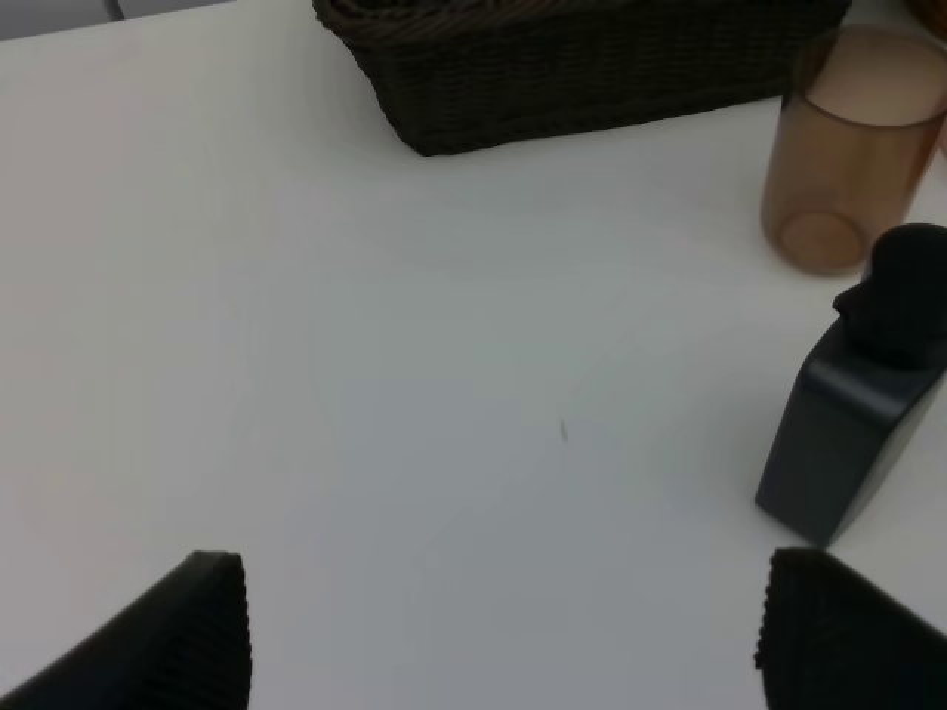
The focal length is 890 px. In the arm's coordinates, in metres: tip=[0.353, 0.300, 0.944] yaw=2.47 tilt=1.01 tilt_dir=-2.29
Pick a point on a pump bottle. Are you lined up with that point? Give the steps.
Pump bottle: pixel (858, 429)
Spot straight below the gripper: below the image
Gap right in the image ≈ 0.124 m
Gap up in the image ≈ 0.098 m
Image right, in the arm's axes = (cos(yaw), sin(yaw)) = (cos(2.47), sin(2.47)) = (-0.783, 0.622)
Image up, in the arm's axes = (-sin(yaw), cos(yaw)) = (-0.622, -0.783)
Move = gap right * image right + gap up * image up = 0.124 * (-0.783, 0.622) + 0.098 * (-0.622, -0.783) = (-0.158, 0.000) m
Target = tip + move = (0.353, 0.300) + (-0.158, 0.000) = (0.195, 0.300) m
Length of the move = sqrt((-0.158)^2 + 0.000^2) = 0.158 m
Lined up (within 0.02 m)? 0.158 >= 0.02, so no
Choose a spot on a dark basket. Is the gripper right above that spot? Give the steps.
Dark basket: pixel (577, 61)
Spot straight below the gripper: below the image
Gap right in the image ≈ 0.058 m
Gap up in the image ≈ 0.336 m
Image right, in the arm's axes = (cos(yaw), sin(yaw)) = (cos(2.47), sin(2.47)) = (-0.783, 0.622)
Image up, in the arm's axes = (-sin(yaw), cos(yaw)) = (-0.622, -0.783)
Move = gap right * image right + gap up * image up = 0.058 * (-0.783, 0.622) + 0.336 * (-0.622, -0.783) = (-0.254, -0.227) m
Target = tip + move = (0.353, 0.300) + (-0.254, -0.227) = (0.099, 0.073) m
Length of the move = sqrt((-0.254)^2 + (-0.227)^2) = 0.341 m
Lined up (within 0.02 m)? 0.341 >= 0.02, so no
